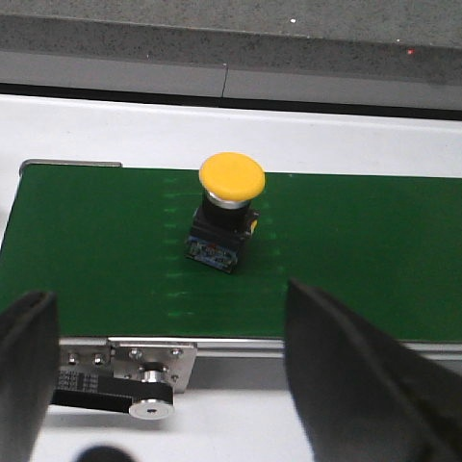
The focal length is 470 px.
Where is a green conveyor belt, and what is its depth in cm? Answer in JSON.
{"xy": [94, 236], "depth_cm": 33.0}
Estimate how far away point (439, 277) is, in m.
0.32
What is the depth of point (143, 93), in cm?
55.3
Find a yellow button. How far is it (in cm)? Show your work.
Pixel: (231, 175)
Endpoints: (199, 176), (264, 176)
Apparent size = 264 − 199 = 65 px
Physical size ≈ 3.8 cm
Depth = focal length × physical size / apparent size = 470 × 3.8 / 65 = 27.5 cm
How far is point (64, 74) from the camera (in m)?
0.54
